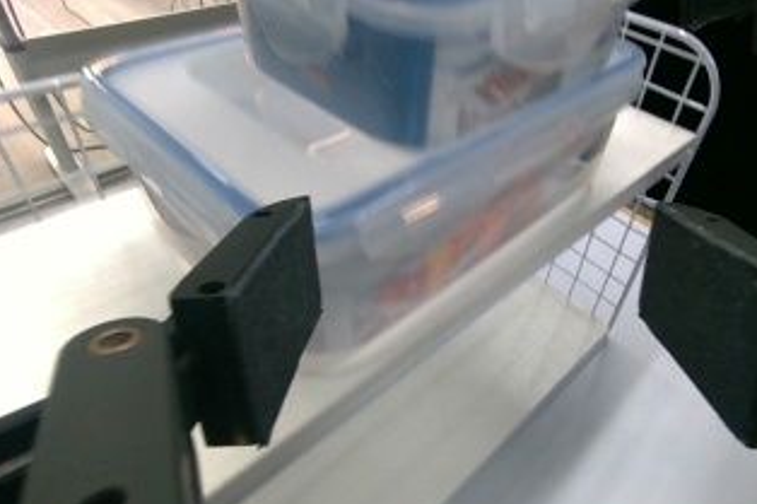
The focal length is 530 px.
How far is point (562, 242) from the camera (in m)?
0.242
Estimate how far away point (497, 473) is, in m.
0.357
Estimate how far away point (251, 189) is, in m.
0.131
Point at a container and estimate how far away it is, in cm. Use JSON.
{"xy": [418, 44], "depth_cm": 12.9}
